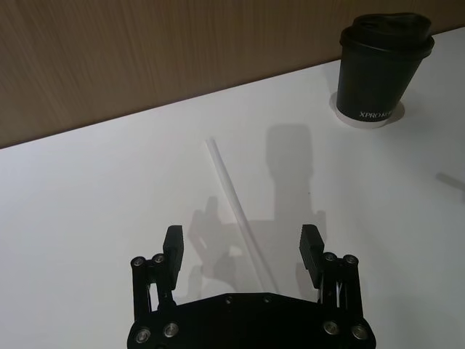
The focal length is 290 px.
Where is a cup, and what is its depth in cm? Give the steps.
Position in the image: (381, 73)
Edges: (382, 120), (388, 13)
Size in pixels = sqrt((388 - 382)**2 + (120 - 13)**2) = 107 px
True size ~ 11.0 cm
Distance from the camera = focal length * true size / size in pixels = 290 * 11.0 / 107 = 29.8 cm
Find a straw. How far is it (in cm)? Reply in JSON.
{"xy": [229, 185], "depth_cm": 28.4}
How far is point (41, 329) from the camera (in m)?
0.197
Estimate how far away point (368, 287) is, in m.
0.205
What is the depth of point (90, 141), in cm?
34.6
